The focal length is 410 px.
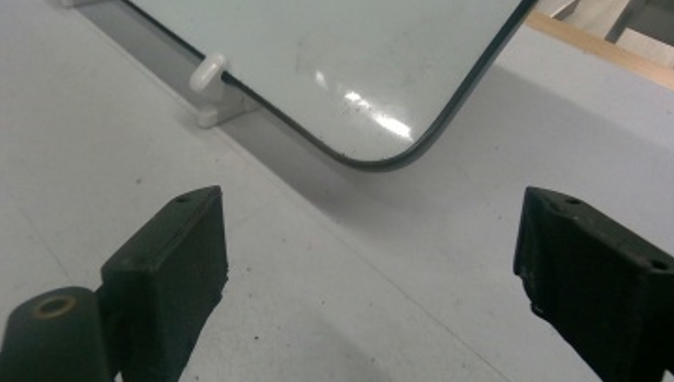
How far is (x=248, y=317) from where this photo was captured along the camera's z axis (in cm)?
15.6

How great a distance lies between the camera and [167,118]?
225 millimetres

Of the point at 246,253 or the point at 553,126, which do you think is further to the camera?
the point at 553,126

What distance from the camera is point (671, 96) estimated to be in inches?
12.22

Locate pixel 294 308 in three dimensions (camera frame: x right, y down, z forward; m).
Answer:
(-0.017, 0.046, 0.161)

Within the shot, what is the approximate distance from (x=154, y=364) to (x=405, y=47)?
0.153 meters

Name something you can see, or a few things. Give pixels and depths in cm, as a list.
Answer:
- whiteboard [341,49]: 18.6 cm

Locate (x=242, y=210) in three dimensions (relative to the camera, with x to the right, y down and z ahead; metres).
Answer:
(-0.044, 0.009, 0.190)

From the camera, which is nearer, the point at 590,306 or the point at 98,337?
the point at 98,337

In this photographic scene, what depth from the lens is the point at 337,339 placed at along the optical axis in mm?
155

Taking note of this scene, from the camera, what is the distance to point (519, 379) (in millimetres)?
154

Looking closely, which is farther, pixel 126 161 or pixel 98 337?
pixel 126 161

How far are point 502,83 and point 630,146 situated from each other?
0.092 metres

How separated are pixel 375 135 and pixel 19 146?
0.174 m

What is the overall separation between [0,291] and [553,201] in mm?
187

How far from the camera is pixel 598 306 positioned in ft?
0.243

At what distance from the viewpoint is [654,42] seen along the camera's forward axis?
4.992ft

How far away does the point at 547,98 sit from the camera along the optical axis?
11.38 inches
